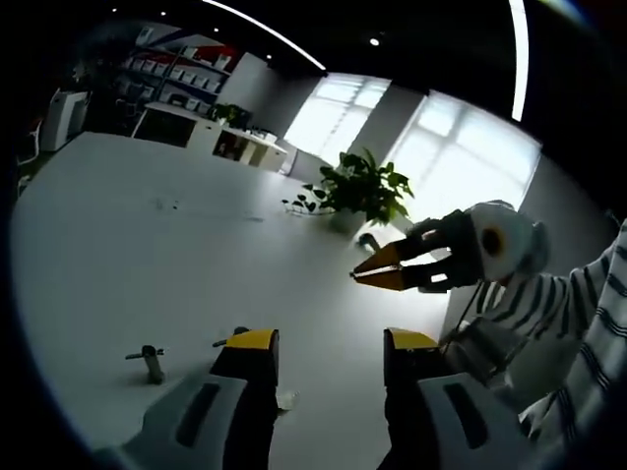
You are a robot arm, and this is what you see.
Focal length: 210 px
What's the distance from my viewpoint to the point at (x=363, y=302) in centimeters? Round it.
About 47 centimetres.

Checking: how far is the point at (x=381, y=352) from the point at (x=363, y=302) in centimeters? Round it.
About 15 centimetres.

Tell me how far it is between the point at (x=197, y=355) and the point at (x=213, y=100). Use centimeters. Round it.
About 512 centimetres.

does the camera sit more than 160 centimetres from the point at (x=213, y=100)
Yes.

